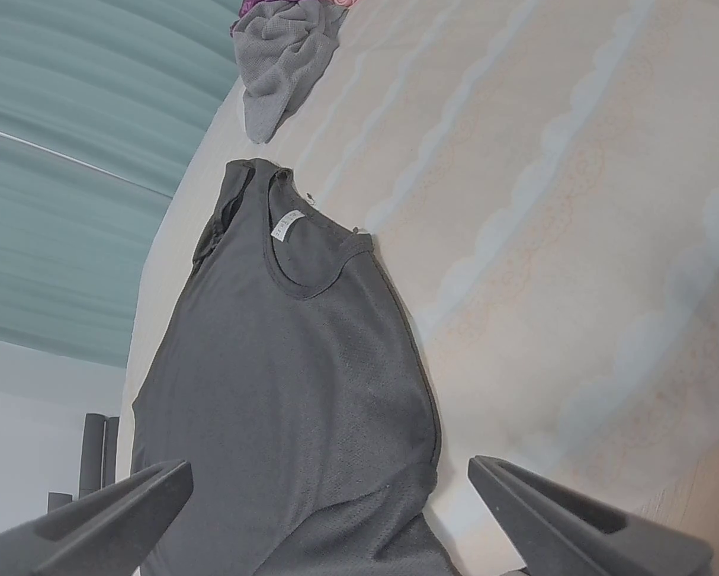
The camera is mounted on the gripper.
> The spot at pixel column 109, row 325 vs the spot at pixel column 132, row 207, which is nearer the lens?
spot at pixel column 132, row 207
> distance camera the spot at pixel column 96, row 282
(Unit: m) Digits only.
1.57
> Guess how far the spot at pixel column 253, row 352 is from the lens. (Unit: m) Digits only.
0.25
